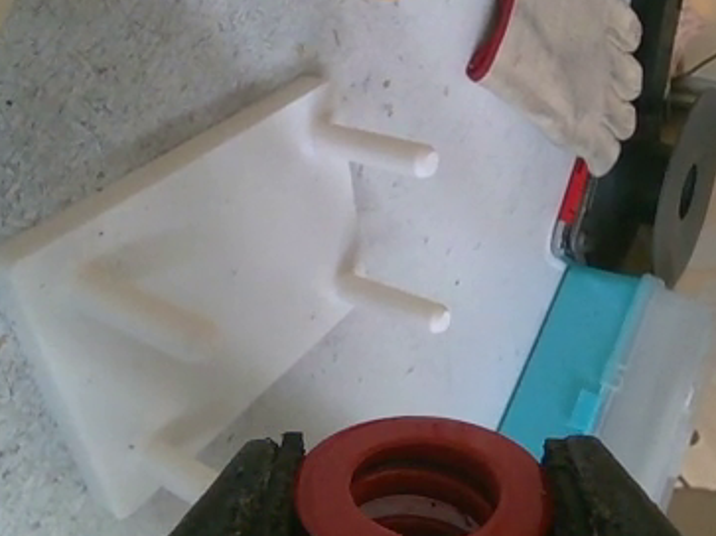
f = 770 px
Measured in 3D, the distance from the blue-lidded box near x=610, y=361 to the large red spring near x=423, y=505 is 57 cm.
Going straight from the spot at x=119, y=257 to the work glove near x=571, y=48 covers 37 cm.
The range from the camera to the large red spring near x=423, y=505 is 10 cm.
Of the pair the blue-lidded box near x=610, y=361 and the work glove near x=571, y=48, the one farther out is the blue-lidded box.
